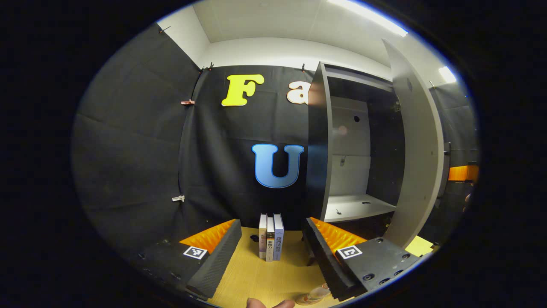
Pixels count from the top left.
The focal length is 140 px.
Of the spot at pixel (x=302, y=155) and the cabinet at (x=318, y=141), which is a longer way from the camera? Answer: The spot at pixel (x=302, y=155)
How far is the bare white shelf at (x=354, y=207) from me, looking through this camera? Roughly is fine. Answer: 18 in
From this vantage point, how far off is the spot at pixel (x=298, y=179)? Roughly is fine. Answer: 32 in
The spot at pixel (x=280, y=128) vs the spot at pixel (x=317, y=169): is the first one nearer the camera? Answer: No
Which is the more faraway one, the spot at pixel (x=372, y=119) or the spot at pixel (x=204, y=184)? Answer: The spot at pixel (x=204, y=184)
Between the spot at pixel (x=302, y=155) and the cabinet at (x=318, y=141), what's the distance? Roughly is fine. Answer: 14 in
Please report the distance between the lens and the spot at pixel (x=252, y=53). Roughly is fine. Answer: 36 in
